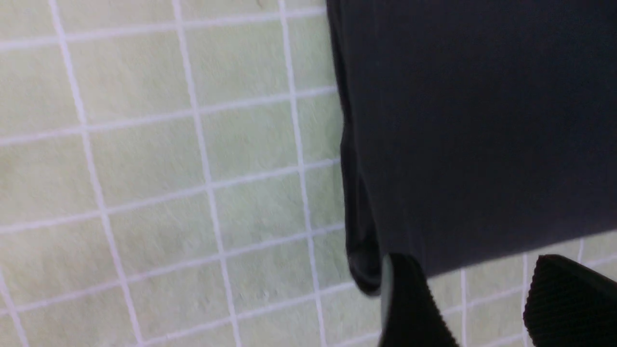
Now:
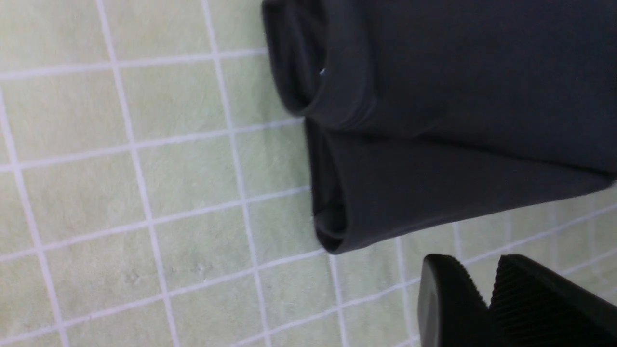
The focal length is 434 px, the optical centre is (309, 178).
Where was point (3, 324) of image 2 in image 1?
[93, 344]
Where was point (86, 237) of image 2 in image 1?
[165, 269]
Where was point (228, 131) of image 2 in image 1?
[299, 168]
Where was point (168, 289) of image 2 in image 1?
[236, 312]
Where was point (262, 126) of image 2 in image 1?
[332, 161]
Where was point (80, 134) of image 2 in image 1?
[160, 177]
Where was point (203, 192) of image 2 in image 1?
[272, 226]
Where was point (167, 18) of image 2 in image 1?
[244, 59]
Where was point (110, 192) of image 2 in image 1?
[187, 229]
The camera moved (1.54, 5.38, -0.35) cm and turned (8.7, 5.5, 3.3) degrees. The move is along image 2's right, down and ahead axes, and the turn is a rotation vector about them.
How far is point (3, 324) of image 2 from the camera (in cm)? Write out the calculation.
Same point in image 1: (93, 344)
Lens distortion: small
Without the rotation = (93, 344) rotated by (-8.7, -5.5, -3.3) degrees = (32, 453)
Disparity in y = 453 − 324 = 129 px
Pixels from centre = 453 − 178 = 275 px
Depth = (focal length × move down − pixels from centre × move ahead) ÷ disparity = (434 × 5.38 − 275 × (-0.35)) ÷ 129 = (2334.92 − (-96.25)) ÷ 129 = 2431.17 ÷ 129 = 18.8 cm
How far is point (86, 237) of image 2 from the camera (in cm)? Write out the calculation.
Same point in image 1: (165, 269)
Lens distortion: small
Without the rotation = (165, 269) rotated by (-8.7, -5.5, -3.3) degrees = (117, 356)
Disparity in y = 356 − 237 = 119 px
Pixels from centre = 356 − 178 = 178 px
Depth = (focal length × move down − pixels from centre × move ahead) ÷ disparity = (434 × 5.38 − 178 × (-0.35)) ÷ 119 = (2334.92 − (-62.3)) ÷ 119 = 2397.22 ÷ 119 = 20.1 cm
